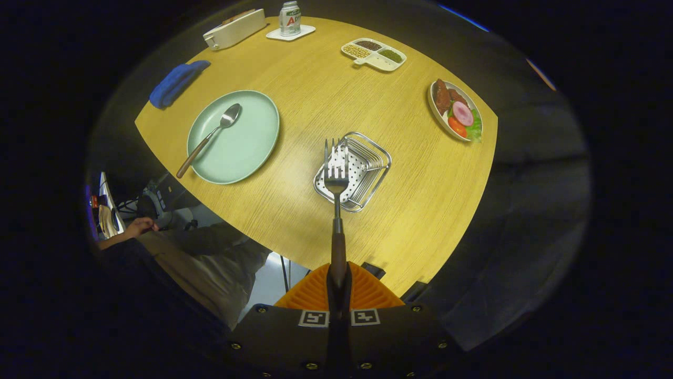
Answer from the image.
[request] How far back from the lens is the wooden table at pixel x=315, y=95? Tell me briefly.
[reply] The z-distance from the camera to the wooden table at pixel x=315, y=95 is 28.6 cm.
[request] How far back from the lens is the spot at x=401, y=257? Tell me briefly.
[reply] The z-distance from the camera to the spot at x=401, y=257 is 34.7 cm.
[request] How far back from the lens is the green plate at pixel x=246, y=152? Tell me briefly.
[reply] The z-distance from the camera to the green plate at pixel x=246, y=152 is 27.6 cm.
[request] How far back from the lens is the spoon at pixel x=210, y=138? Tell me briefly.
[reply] The z-distance from the camera to the spoon at pixel x=210, y=138 is 24.5 cm.
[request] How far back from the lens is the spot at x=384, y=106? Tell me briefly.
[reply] The z-distance from the camera to the spot at x=384, y=106 is 30.6 cm.
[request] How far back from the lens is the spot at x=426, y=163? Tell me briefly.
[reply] The z-distance from the camera to the spot at x=426, y=163 is 33.1 cm.
